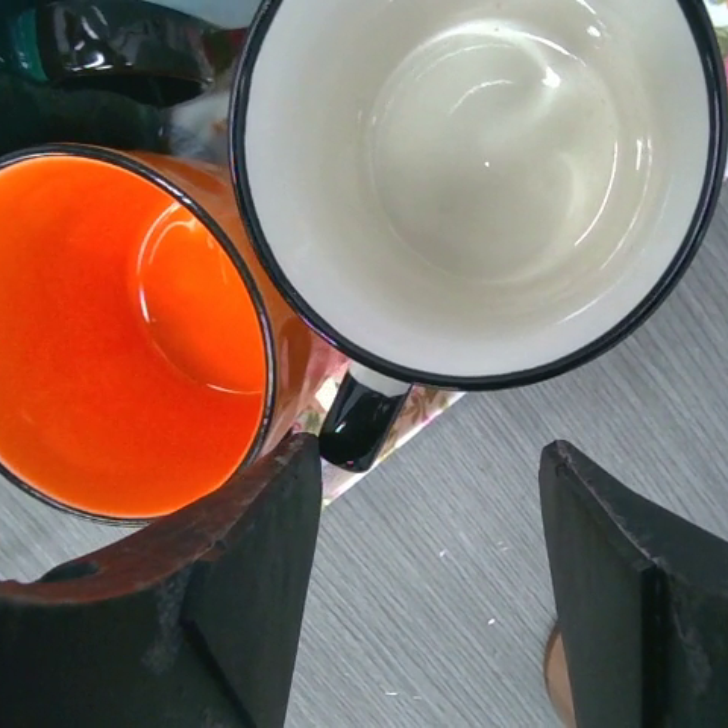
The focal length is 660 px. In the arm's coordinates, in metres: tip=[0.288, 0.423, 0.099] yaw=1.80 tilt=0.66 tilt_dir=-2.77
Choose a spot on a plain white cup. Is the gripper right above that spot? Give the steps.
Plain white cup: pixel (480, 140)
Where the gripper would land: (459, 371)
Error right in the picture ≈ 0.011 m
Error up in the picture ≈ 0.066 m
Picture right, in the arm's axes = (cos(yaw), sin(yaw)) = (cos(1.80), sin(1.80)) = (-0.227, 0.974)
Picture up, in the arm's axes = (-sin(yaw), cos(yaw)) = (-0.974, -0.227)
Move = error right × picture right + error up × picture up = 0.011 × (-0.227, 0.974) + 0.066 × (-0.974, -0.227) = (-0.067, -0.004) m
Target = tip + move = (0.288, 0.423) + (-0.067, -0.004) = (0.221, 0.419) m
Distance to move = √((-0.067)² + (-0.004)²) = 0.067 m
Lined up (within 0.02 m)? 0.067 ≥ 0.02, so no
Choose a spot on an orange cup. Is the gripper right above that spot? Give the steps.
Orange cup: pixel (131, 363)
Where the gripper would land: (459, 371)
Error right in the picture ≈ -0.104 m
Error up in the picture ≈ 0.007 m
Picture right, in the arm's axes = (cos(yaw), sin(yaw)) = (cos(1.80), sin(1.80)) = (-0.227, 0.974)
Picture up, in the arm's axes = (-sin(yaw), cos(yaw)) = (-0.974, -0.227)
Move = error right × picture right + error up × picture up = -0.104 × (-0.227, 0.974) + 0.007 × (-0.974, -0.227) = (0.017, -0.103) m
Target = tip + move = (0.288, 0.423) + (0.017, -0.103) = (0.305, 0.320) m
Distance to move = √(0.017² + (-0.103)²) = 0.104 m
Lined up (within 0.02 m)? 0.104 ≥ 0.02, so no
